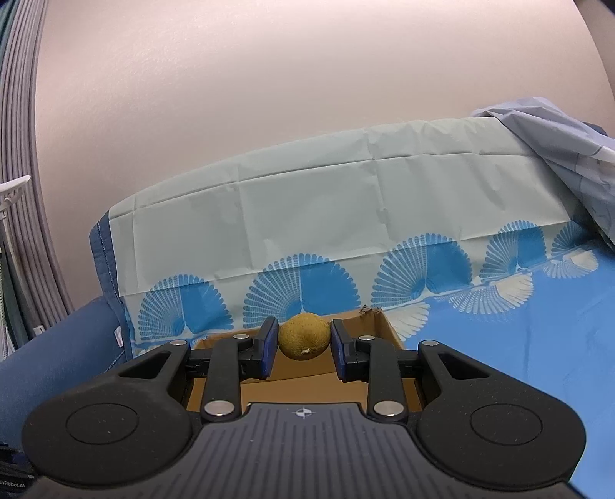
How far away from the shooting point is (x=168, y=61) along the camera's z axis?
70.9cm

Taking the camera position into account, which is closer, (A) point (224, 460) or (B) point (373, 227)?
(A) point (224, 460)

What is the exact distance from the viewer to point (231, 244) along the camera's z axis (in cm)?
65.2

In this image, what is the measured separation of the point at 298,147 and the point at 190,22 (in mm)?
661

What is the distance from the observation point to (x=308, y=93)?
2.442 feet

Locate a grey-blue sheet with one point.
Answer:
[557, 154]

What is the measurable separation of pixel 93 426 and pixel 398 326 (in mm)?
577

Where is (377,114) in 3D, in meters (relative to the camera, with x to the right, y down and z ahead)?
(0.216, -0.422, 0.756)

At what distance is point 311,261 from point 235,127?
46.1 centimetres

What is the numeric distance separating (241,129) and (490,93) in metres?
0.856

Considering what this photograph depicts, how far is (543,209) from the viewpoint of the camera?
601mm

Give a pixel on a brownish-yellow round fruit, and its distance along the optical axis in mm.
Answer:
(303, 336), 130 mm

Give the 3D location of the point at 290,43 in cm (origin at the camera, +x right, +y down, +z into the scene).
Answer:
(-4.2, -66.0, 70.6)

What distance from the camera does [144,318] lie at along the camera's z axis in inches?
25.75

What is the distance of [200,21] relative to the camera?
67.8cm

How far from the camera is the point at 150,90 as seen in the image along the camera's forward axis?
73.0 centimetres

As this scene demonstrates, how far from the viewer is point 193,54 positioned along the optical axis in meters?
0.707

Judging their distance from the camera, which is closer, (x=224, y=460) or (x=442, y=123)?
(x=224, y=460)

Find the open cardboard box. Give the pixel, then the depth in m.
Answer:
[307, 380], 0.430 m

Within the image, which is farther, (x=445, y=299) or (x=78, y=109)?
(x=78, y=109)
